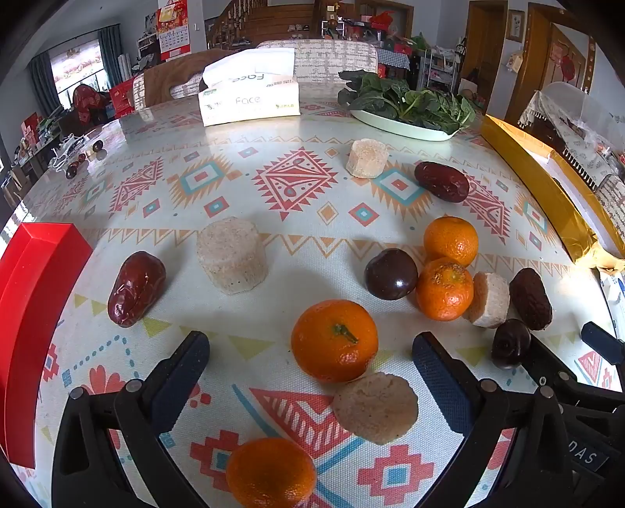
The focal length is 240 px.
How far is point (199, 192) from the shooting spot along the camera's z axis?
187 millimetres

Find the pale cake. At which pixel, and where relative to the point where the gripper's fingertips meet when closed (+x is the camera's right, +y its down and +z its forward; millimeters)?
(375, 414), offset (24, 21, -57)

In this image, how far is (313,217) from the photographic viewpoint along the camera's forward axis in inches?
6.55

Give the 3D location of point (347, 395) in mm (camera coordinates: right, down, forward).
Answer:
(14, 51, 83)

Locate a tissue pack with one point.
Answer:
(250,97)

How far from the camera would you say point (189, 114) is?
0.343 m

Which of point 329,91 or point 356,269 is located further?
point 329,91

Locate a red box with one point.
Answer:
[35,313]

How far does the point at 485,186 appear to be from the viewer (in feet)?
0.674

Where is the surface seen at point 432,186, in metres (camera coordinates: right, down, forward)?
(0.102, -0.065, 0.177)

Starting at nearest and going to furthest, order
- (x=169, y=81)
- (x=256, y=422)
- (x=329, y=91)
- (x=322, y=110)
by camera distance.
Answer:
(x=256, y=422) < (x=322, y=110) < (x=329, y=91) < (x=169, y=81)

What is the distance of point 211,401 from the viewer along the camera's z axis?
3.72 inches

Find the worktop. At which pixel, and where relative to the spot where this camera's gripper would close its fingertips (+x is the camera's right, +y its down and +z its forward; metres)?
[313,242], offset (0.001, -0.048, 0.022)

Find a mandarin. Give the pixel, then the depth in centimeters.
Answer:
[334,340], 8.4 centimeters

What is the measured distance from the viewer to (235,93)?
246 mm

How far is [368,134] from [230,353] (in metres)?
0.274

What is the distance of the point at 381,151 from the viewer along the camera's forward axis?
18.4cm

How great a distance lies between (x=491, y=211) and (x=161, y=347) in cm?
28.4

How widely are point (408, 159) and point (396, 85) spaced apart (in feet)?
0.409

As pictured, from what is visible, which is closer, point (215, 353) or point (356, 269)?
point (215, 353)

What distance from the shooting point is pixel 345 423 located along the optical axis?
79 mm

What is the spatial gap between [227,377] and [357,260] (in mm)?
99
